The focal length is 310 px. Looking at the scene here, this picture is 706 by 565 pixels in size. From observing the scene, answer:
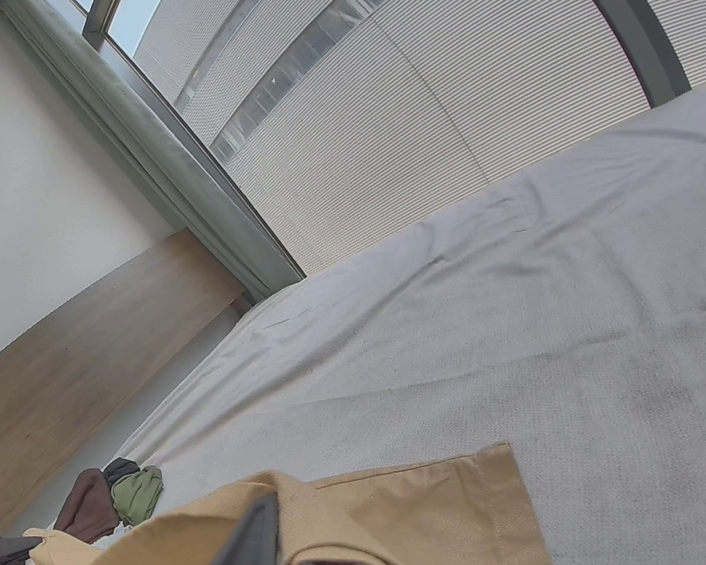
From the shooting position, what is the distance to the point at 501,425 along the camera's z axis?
19.7 cm

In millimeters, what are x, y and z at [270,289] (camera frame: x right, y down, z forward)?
(-339, 26, 1255)

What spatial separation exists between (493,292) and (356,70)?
34.34 inches

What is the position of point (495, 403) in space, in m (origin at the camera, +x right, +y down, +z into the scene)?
(0.111, 0.086, 0.216)

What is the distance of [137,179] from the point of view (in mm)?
1152

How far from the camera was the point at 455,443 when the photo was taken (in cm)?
20.4

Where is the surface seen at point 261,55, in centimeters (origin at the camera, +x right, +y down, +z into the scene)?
(-27.8, -81.6, 95.0)

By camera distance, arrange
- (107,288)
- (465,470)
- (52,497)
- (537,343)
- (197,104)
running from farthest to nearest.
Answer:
1. (197,104)
2. (107,288)
3. (52,497)
4. (537,343)
5. (465,470)

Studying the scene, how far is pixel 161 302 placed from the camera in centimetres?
99.6

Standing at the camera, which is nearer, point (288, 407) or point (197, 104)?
point (288, 407)

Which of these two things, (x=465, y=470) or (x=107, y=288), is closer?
(x=465, y=470)

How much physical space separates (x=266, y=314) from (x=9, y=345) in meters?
0.862

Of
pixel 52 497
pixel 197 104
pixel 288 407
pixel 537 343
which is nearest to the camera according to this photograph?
pixel 537 343

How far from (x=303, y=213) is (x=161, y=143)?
62.4 cm

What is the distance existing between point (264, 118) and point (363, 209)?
49.6cm

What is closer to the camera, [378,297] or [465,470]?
[465,470]

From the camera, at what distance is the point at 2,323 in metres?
0.571

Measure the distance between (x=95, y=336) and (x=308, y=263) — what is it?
0.858 meters

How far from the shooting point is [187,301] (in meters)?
1.080

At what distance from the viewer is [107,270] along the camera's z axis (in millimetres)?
940

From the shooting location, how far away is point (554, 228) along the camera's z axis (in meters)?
0.392

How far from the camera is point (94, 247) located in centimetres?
93.2

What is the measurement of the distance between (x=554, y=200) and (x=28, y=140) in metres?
1.785
